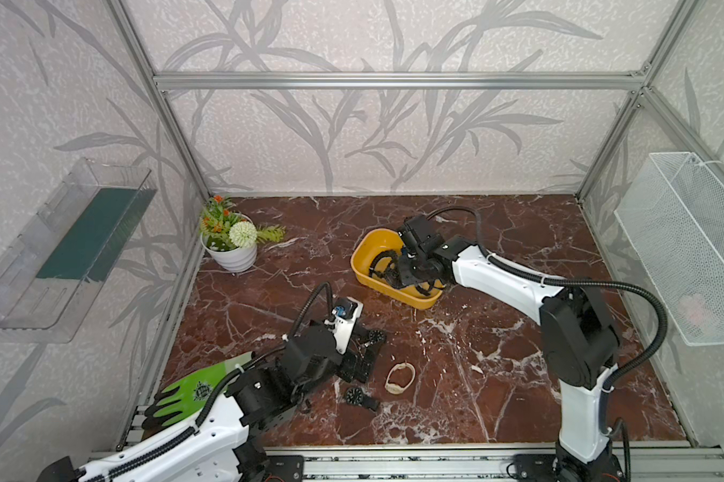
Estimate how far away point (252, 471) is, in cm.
64.7
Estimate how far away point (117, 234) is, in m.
0.66
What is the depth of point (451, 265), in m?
0.67
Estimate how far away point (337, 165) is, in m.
1.19
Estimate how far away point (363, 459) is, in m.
0.78
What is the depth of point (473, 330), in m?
0.95
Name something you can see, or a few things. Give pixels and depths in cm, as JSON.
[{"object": "beige strap watch", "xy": [395, 388], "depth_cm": 83.9}, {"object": "potted artificial plant", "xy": [230, 238], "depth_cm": 94.0}, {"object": "aluminium front rail", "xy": [262, 475], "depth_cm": 66.3}]
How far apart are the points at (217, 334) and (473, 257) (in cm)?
64.4
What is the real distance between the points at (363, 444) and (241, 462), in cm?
25.2
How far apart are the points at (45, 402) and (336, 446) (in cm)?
52.1
